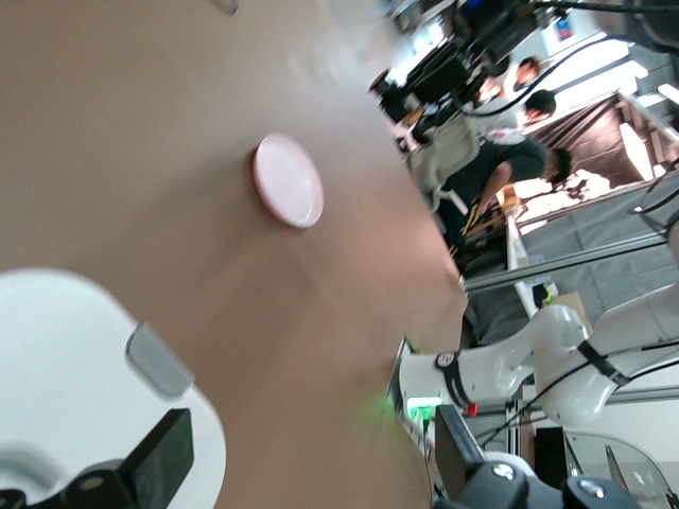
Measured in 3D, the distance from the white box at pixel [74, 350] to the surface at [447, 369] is 75.5 cm.
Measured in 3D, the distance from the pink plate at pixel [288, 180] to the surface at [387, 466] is 59.9 cm.
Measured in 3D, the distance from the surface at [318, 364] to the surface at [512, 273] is 101.9 cm.
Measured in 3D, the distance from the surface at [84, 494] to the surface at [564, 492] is 11.8 cm.
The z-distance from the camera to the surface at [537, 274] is 145.8 cm.
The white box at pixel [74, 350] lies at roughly 27.9 cm from the camera.
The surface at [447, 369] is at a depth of 88.8 cm.
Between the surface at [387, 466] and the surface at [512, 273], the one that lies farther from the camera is the surface at [512, 273].
